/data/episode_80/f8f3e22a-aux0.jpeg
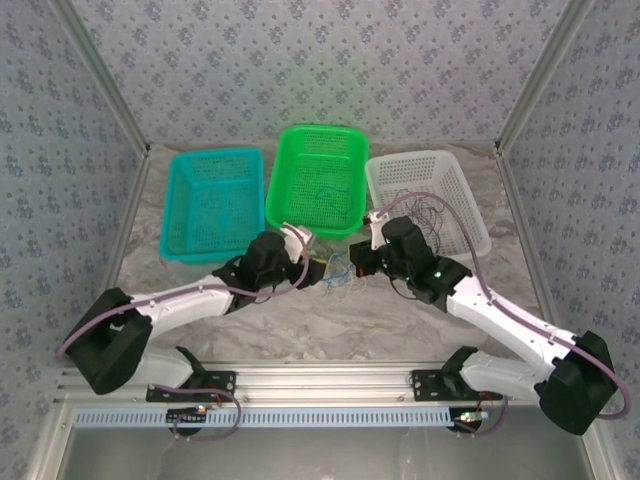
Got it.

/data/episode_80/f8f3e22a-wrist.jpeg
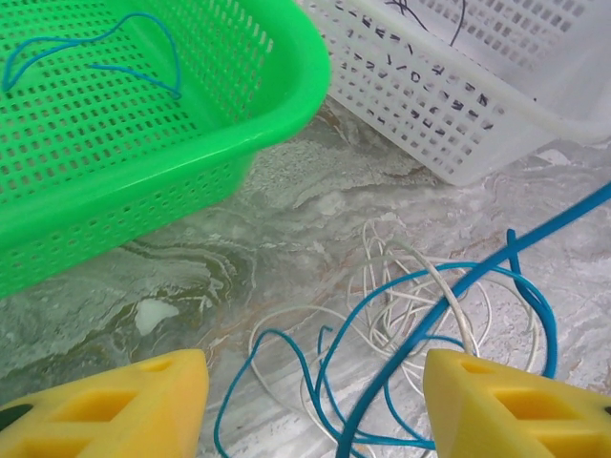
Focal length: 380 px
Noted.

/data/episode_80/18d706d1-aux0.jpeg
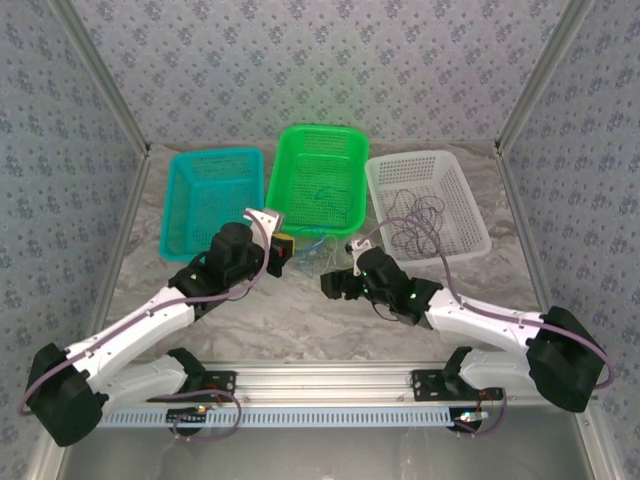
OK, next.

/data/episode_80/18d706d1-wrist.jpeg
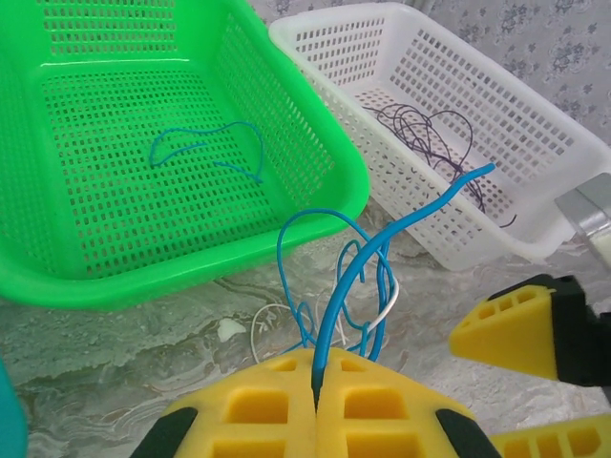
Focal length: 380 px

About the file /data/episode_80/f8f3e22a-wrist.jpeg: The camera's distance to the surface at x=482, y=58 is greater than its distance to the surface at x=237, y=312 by 18.5 cm.
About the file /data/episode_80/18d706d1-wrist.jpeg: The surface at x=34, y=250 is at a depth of 24.8 cm.
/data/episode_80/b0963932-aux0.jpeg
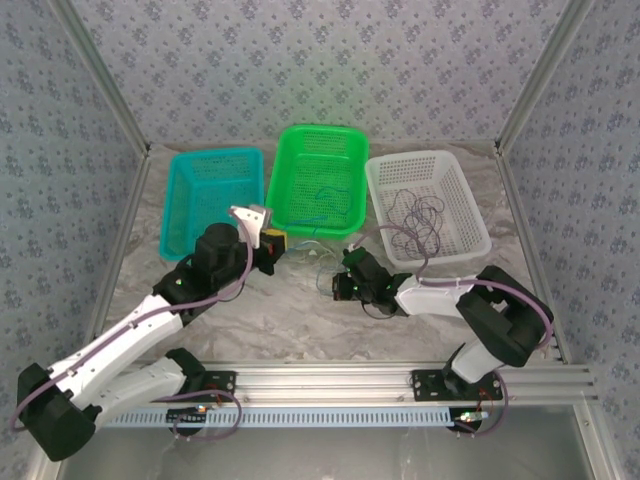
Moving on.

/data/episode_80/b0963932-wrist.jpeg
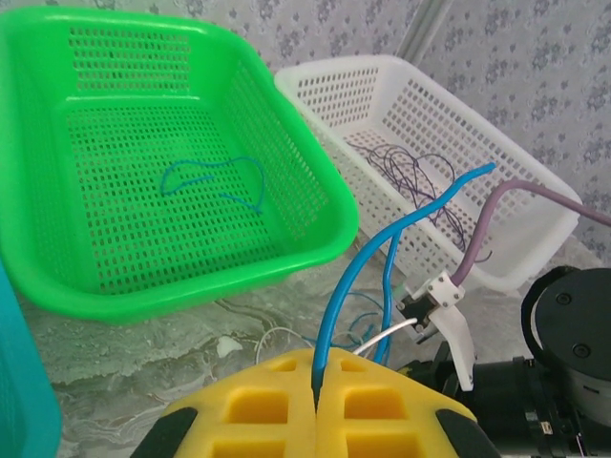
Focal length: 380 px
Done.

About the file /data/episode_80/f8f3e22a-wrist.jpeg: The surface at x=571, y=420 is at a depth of 6.0 cm.
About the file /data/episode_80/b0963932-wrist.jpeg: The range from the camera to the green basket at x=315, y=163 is 36.9 cm.
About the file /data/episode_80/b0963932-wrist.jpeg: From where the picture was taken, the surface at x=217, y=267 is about 36.8 cm away.
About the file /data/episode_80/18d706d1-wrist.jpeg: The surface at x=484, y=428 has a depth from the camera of 30.4 cm.
